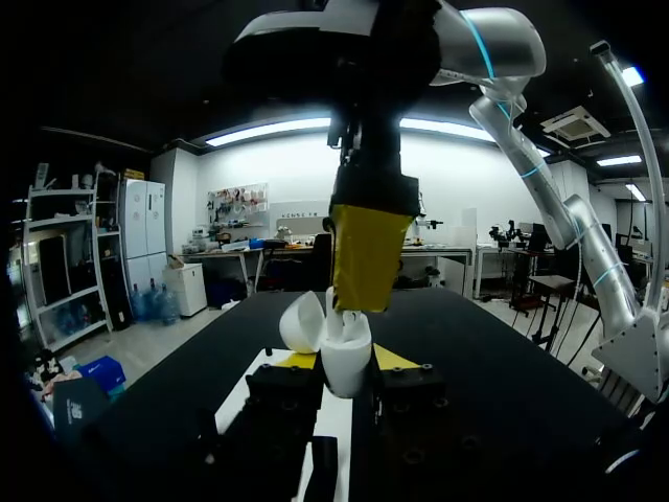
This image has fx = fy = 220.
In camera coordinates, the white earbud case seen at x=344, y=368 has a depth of 9.4 centimetres.
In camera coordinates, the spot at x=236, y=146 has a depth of 296.5 centimetres.
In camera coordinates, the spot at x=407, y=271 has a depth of 308.0 centimetres.
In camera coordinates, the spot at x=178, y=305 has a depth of 203.5 centimetres.
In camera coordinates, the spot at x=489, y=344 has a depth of 33.3 centimetres.
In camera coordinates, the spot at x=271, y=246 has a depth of 256.8 centimetres.
